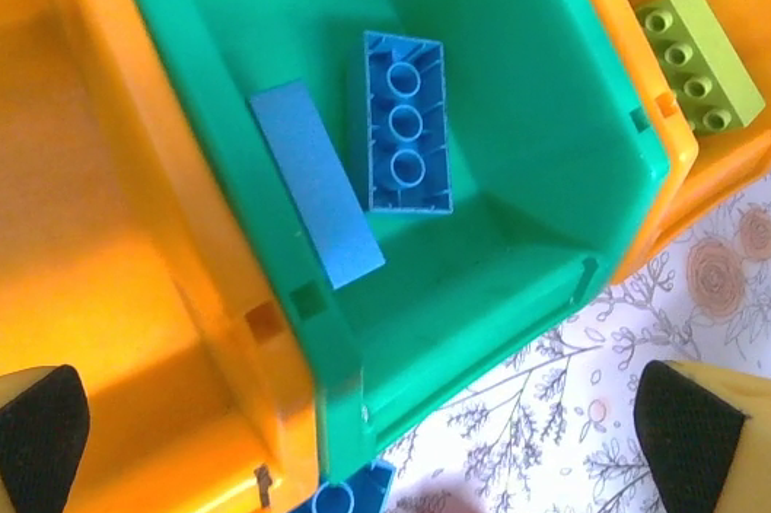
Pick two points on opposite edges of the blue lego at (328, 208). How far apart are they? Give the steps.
Actual size ≈ 6.2 cm
Edge pixels: (274, 88), (359, 275)
Apparent size = √((359 - 274)² + (275 - 88)²) = 205 px
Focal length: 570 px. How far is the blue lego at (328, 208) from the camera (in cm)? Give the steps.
Depth = focal length · actual size / apparent size = 570 · 6.2 / 205 = 17.2 cm
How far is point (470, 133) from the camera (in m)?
0.22
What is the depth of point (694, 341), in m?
0.26
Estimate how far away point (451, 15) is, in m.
0.20
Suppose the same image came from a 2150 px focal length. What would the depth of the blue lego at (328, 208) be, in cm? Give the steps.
Depth = focal length · actual size / apparent size = 2150 · 6.2 / 205 = 65.0 cm
